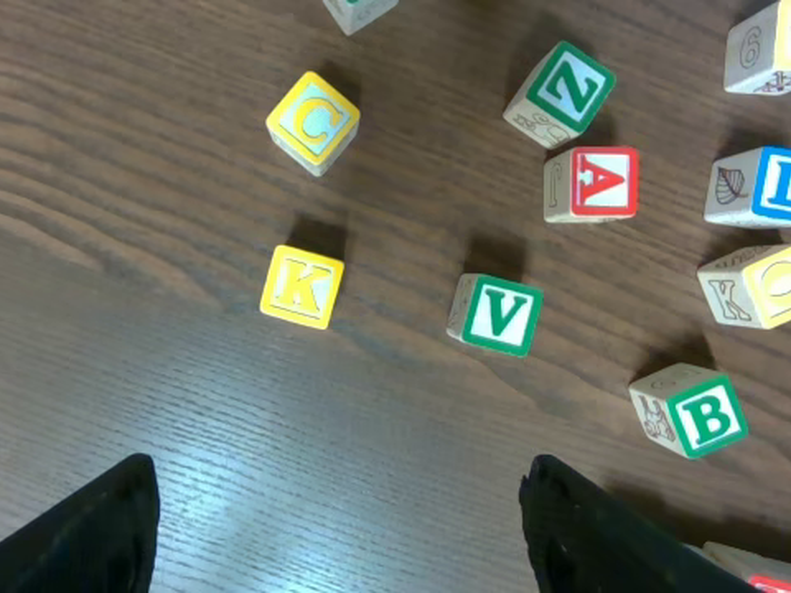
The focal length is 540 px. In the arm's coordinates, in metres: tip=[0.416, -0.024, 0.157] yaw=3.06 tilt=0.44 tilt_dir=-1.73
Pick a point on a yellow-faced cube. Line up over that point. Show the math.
Yellow-faced cube: at (305, 274)
Spot straight below the gripper: (321, 362)
Gap right in the image ≈ -0.007 m
Gap up in the image ≈ 0.042 m
Image right, in the arm's axes = (cos(yaw), sin(yaw)) = (cos(3.06), sin(3.06)) = (-0.997, 0.082)
Image up, in the arm's axes = (-sin(yaw), cos(yaw)) = (-0.082, -0.997)
Move = gap right × image right + gap up × image up = -0.007 × (-0.997, 0.082) + 0.042 × (-0.082, -0.997) = (0.004, -0.042) m
Goal = tip + move = (0.416, -0.024) + (0.004, -0.042) = (0.420, -0.066) m
Distance to move = √(0.004² + (-0.042)²) = 0.042 m
Lined up before moving (within 0.02 m)? 0.042 ≥ 0.02, so no
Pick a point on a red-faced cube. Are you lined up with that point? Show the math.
Red-faced cube: at (594, 173)
Spot straight below the gripper: (321, 362)
Gap right in the image ≈ 0.114 m
Gap up in the image ≈ 0.086 m
Image right, in the arm's axes = (cos(yaw), sin(yaw)) = (cos(3.06), sin(3.06)) = (-0.997, 0.082)
Image up, in the arm's axes = (-sin(yaw), cos(yaw)) = (-0.082, -0.997)
Move = gap right × image right + gap up × image up = 0.114 × (-0.997, 0.082) + 0.086 × (-0.082, -0.997) = (-0.121, -0.076) m
Goal = tip + move = (0.416, -0.024) + (-0.121, -0.076) = (0.295, -0.100) m
Distance to move = √((-0.121)² + (-0.076)²) = 0.143 m
Lined up (within 0.02 m)? 0.143 ≥ 0.02, so no
